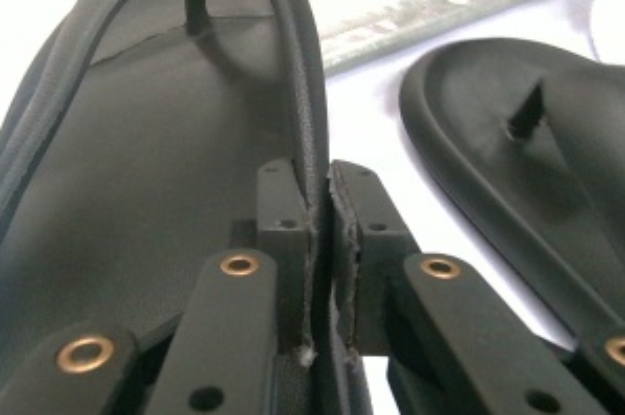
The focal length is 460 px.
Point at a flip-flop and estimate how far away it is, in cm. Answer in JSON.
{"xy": [582, 170], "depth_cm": 14.0}
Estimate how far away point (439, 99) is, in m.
0.199
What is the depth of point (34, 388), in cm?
5.3
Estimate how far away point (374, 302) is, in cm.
8.5
